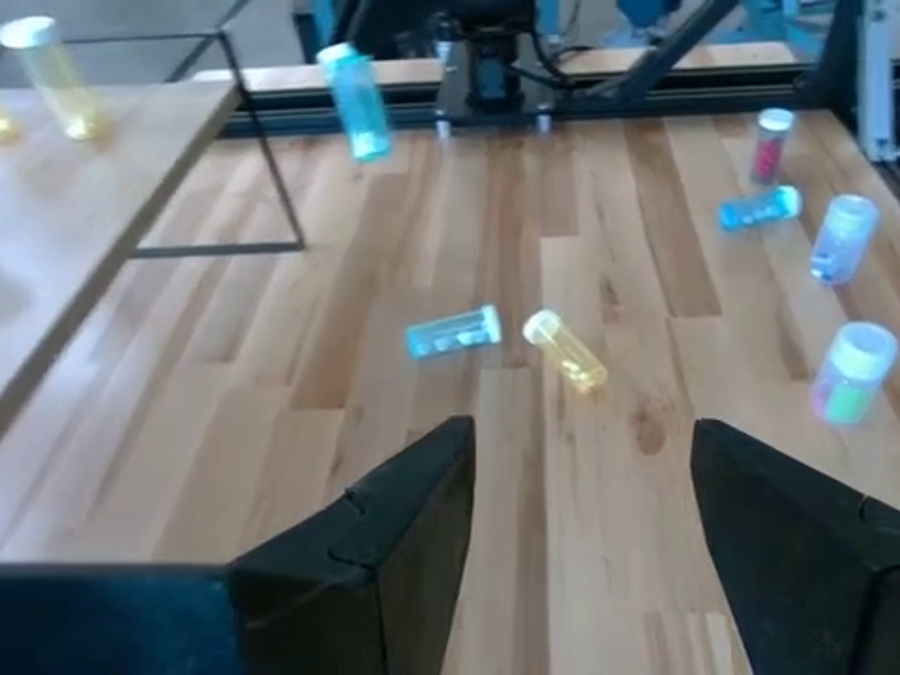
| the white cap at (863, 349) left/right from fingers | 16.9 centimetres right |
| fingertips → the yellow bottle at (546, 330) | 30.9 centimetres |
| axial distance tip to the white cap at (863, 349) | 21.9 centimetres |
